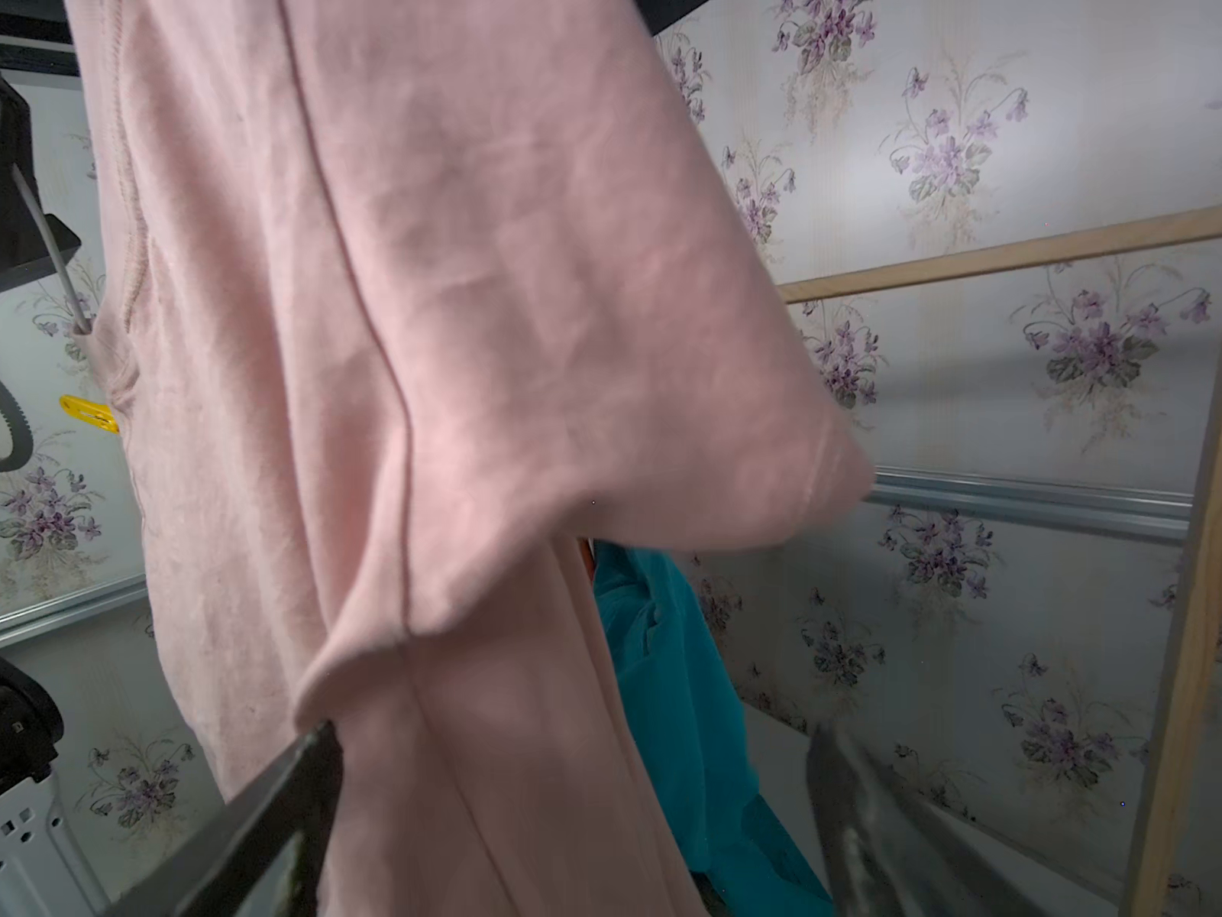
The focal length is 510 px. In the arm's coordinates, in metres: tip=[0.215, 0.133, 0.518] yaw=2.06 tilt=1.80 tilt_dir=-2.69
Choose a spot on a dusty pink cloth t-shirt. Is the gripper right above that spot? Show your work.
Dusty pink cloth t-shirt: pixel (444, 345)
Where the gripper would land: (572, 749)
Gap right in the image ≈ -0.006 m
Gap up in the image ≈ -0.006 m, ignoring height (the point only appears above the landing spot because of the viewpoint)
Image right, in the arm's axes = (cos(yaw), sin(yaw)) = (cos(2.06), sin(2.06)) = (-0.470, 0.883)
Image up, in the arm's axes = (-sin(yaw), cos(yaw)) = (-0.883, -0.470)
Move = gap right · image right + gap up · image up = -0.006 · (-0.470, 0.883) + (-0.006) · (-0.883, -0.470) = (0.008, -0.002) m
New position = tip + move = (0.215, 0.133) + (0.008, -0.002) = (0.223, 0.131) m
Length of the move = √(0.008² + (-0.002)²) = 0.008 m
Lined up (within 0.02 m)? 0.008 < 0.02, so yes
